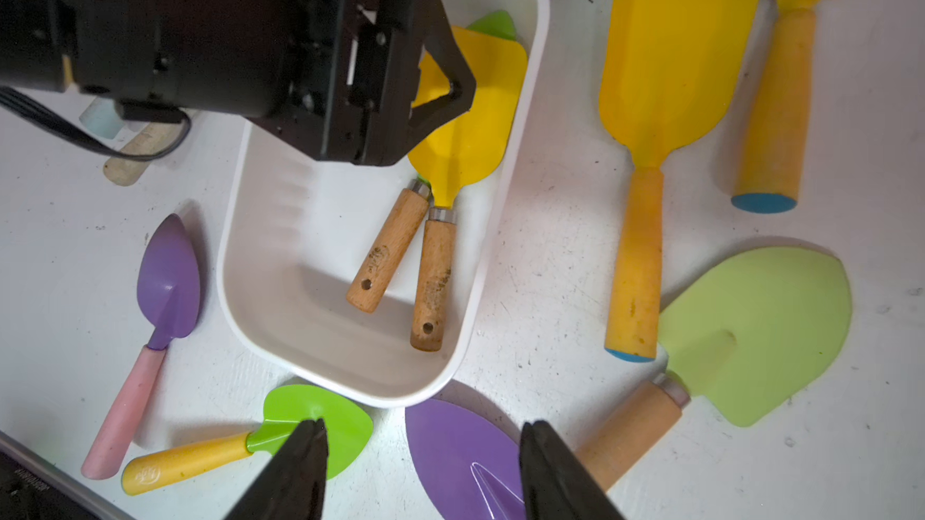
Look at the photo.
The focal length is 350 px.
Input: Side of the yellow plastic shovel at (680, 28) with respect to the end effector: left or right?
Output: right
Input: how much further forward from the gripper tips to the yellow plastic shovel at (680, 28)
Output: 0.176 m
